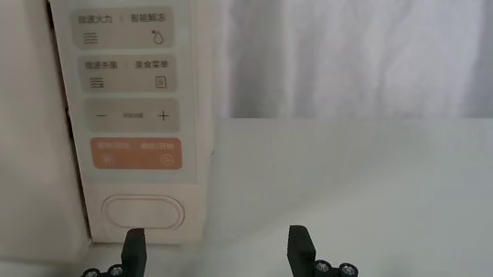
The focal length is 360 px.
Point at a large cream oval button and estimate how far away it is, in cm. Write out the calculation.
Position in the image: (125, 211)
Edges: (102, 211), (183, 213)
Size in the image = √((183 - 102)² + (213 - 211)²) = 81 px
Real size ≈ 5.6 cm
Depth = focal length × real size / size in the image = 360 × 5.6 / 81 = 24.9 cm
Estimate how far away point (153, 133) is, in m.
0.22
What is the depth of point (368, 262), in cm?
25.9
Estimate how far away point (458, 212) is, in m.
0.31
